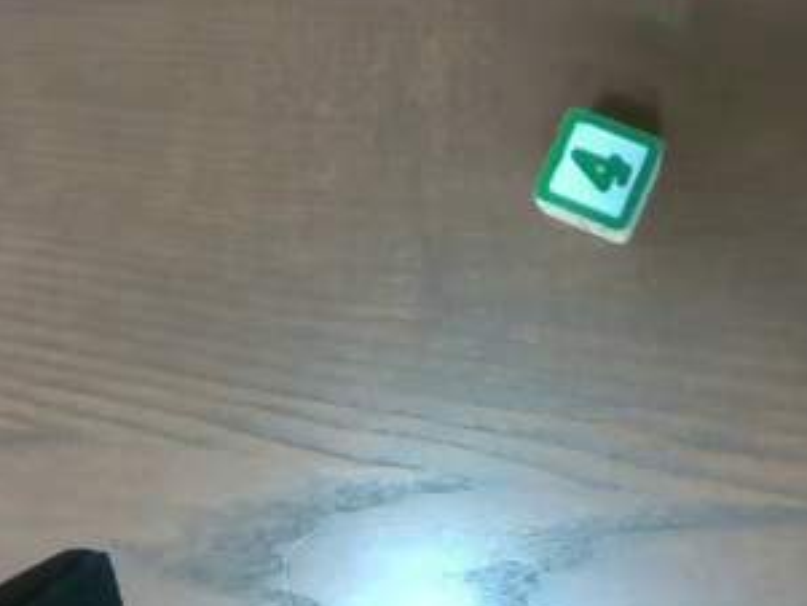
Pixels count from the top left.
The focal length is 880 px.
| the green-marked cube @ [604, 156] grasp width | 30 millimeters. |
